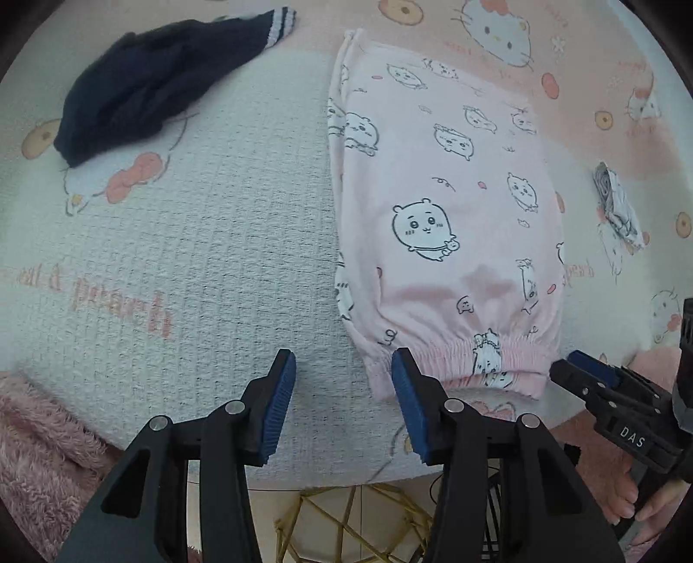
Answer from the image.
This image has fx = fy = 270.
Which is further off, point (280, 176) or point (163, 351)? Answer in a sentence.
Point (280, 176) is deeper.
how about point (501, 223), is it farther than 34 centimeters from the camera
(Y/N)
N
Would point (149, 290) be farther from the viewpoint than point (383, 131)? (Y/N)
N
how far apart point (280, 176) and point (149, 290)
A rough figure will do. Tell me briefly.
Around 11 centimeters, point to point.
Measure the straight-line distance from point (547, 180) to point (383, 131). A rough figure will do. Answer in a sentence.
I get 23 centimeters.
